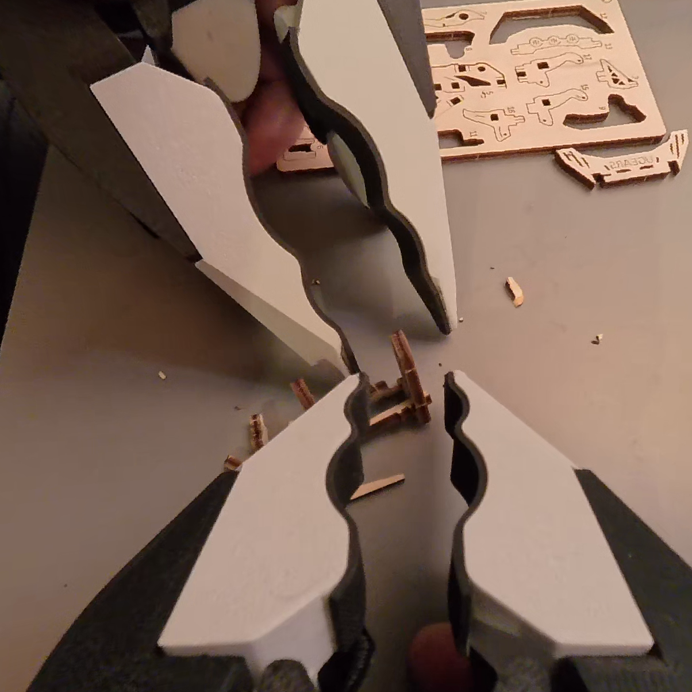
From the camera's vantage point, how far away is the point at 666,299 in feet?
0.55

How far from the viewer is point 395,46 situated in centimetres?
13.7

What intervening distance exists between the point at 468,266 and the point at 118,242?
139 mm

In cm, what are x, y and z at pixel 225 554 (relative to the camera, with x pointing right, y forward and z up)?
(-1.9, 7.4, -3.5)

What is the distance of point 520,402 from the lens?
156 mm

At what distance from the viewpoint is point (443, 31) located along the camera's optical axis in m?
0.24

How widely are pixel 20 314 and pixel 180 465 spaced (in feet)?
0.29

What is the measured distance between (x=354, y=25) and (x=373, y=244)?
0.240 feet

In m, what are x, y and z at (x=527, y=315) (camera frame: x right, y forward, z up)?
(0.070, 0.171, 0.010)

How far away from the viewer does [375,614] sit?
0.13 meters

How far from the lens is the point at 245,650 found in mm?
59

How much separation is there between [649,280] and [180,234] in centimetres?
16.4

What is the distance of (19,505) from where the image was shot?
162 mm

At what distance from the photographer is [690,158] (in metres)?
0.20

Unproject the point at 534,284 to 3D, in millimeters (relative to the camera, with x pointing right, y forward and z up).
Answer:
(75, 177, 22)

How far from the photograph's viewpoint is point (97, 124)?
12.5cm
